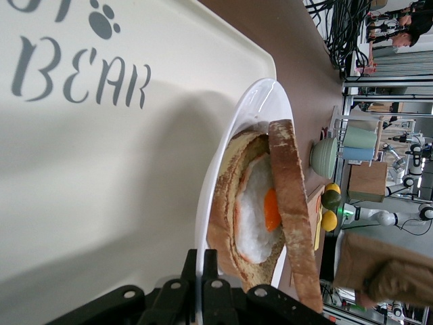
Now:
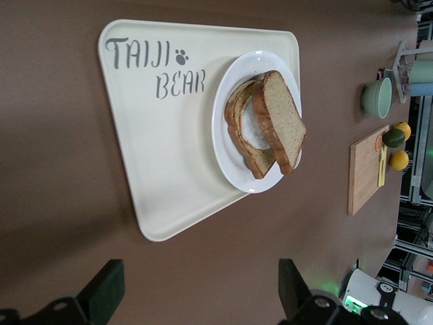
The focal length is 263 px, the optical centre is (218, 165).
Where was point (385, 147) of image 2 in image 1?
[321, 208]
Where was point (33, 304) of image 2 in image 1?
out of view
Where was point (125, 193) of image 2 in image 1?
out of view
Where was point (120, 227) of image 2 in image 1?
out of view
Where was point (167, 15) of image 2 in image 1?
out of view
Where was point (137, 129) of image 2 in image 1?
out of view
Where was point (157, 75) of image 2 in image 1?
[24, 35]
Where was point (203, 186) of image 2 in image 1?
hidden
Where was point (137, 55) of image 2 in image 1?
out of view
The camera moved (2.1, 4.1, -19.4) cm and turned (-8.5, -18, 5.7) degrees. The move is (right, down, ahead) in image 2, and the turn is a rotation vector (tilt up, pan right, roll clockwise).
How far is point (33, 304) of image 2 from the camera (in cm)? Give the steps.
Match in image 1: out of view, so can't triangulate
Depth by eye ≈ 26.2 cm
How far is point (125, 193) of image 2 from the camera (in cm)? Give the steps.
Match in image 1: out of view, so can't triangulate
Depth by eye ≈ 31.5 cm
